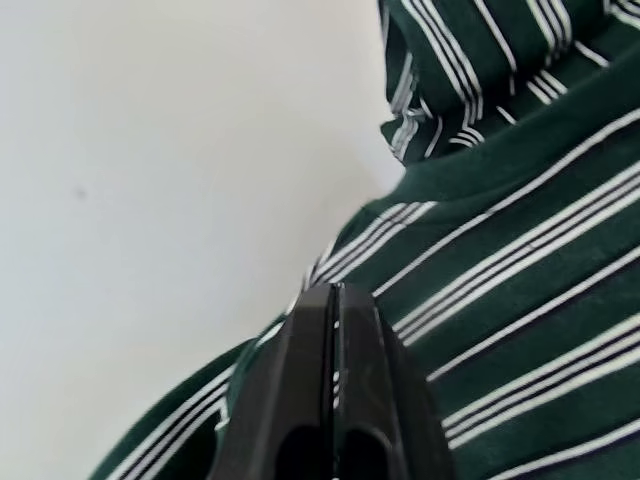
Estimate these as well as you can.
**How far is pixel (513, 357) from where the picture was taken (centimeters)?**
9.3

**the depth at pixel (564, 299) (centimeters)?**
9.0

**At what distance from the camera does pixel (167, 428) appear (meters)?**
0.105

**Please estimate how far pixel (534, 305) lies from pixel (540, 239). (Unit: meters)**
0.025

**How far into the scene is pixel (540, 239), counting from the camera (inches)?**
4.1

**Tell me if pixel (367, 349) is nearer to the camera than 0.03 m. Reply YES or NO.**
NO

